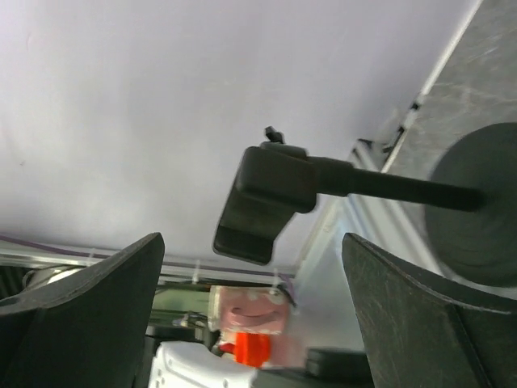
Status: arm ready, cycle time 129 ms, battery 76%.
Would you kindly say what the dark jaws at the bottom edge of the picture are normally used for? They are normally used for grasping and holding objects.
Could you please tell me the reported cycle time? 129 ms
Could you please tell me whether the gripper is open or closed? The gripper is open.
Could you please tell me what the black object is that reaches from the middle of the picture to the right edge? A black stand with a round base
